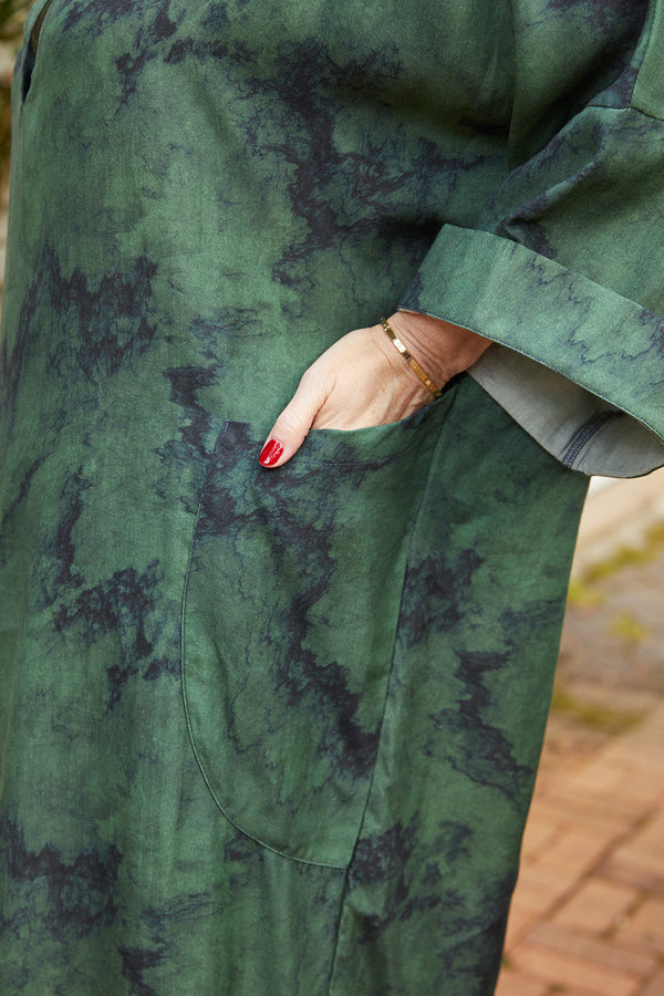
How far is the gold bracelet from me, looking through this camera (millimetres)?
949 millimeters
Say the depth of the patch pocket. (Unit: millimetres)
965 millimeters
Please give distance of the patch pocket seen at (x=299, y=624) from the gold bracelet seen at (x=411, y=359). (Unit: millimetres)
174 millimeters
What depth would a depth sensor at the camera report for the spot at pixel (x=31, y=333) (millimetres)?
994 millimeters
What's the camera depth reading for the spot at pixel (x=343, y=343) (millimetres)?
947 millimeters
